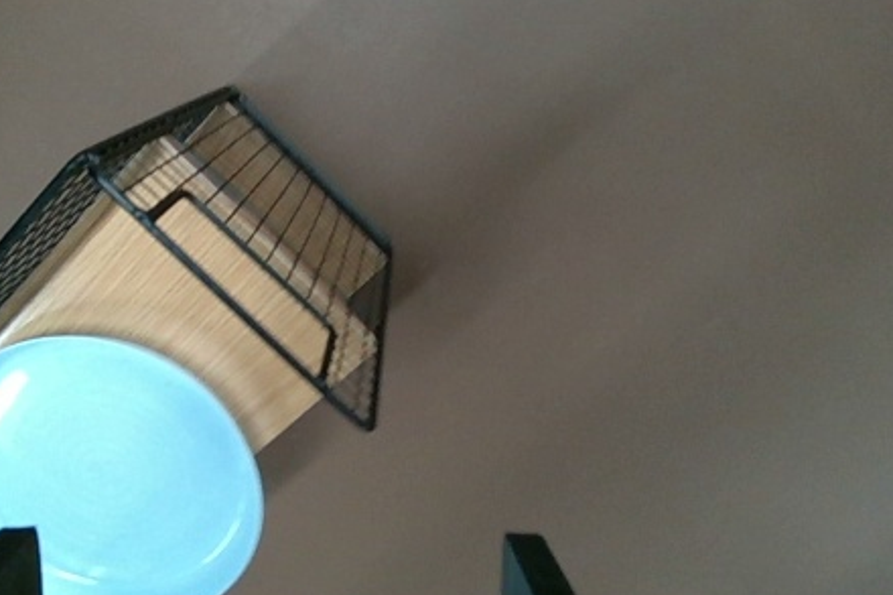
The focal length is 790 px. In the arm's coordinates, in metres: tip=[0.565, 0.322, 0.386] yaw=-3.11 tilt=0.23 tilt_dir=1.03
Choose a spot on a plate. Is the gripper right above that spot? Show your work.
Plate: at (86, 437)
Spot straight below the gripper: (382, 178)
Error right in the picture: about -0.154 m
Error up in the picture: about -0.113 m
Picture right, in the arm's axes = (cos(yaw), sin(yaw)) = (cos(-3.11), sin(-3.11)) = (-1.000, -0.032)
Picture up, in the arm's axes = (-sin(yaw), cos(yaw)) = (0.032, -1.000)
Move = error right * picture right + error up * picture up = -0.154 * (-1.000, -0.032) + (-0.113) * (0.032, -1.000) = (0.150, 0.118) m
Goal = tip + move = (0.565, 0.322) + (0.150, 0.118) = (0.715, 0.440) m
Distance to move = sqrt(0.150^2 + 0.118^2) = 0.191 m
Lined up (within 0.02 m)? 0.191 >= 0.02, so no
